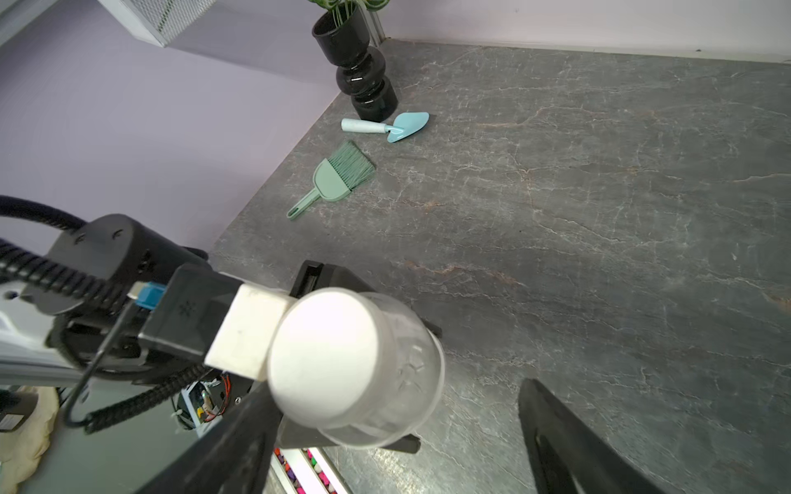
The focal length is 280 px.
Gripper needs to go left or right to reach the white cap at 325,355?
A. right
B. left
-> B
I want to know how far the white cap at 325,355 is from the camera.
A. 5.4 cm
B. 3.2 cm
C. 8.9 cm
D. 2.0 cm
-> C
